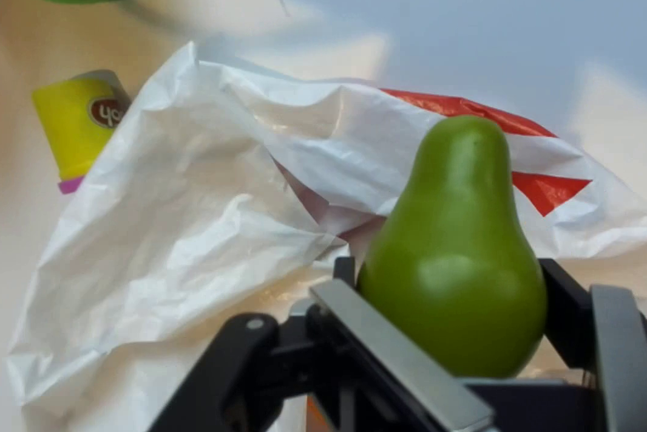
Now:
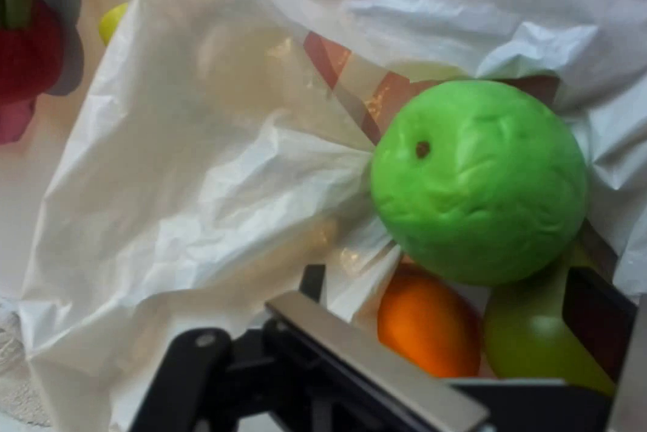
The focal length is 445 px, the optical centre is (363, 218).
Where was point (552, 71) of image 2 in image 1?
hidden
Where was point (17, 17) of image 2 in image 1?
out of view
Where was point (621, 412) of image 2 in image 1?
on the gripper
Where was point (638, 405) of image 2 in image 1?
on the gripper
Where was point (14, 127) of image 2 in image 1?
out of view
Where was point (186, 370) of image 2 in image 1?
on the gripper
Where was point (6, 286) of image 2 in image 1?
out of view
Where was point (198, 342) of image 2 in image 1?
on the gripper
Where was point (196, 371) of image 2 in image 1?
on the gripper
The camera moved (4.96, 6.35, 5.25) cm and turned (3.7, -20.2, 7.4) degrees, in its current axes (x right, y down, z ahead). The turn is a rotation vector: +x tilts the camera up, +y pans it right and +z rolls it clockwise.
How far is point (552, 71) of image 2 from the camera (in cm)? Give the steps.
Match in image 1: hidden, so can't triangulate
Depth by eye ≈ 16.5 cm
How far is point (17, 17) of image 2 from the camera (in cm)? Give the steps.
Match in image 1: out of view, so can't triangulate
Depth by eye ≈ 24.1 cm
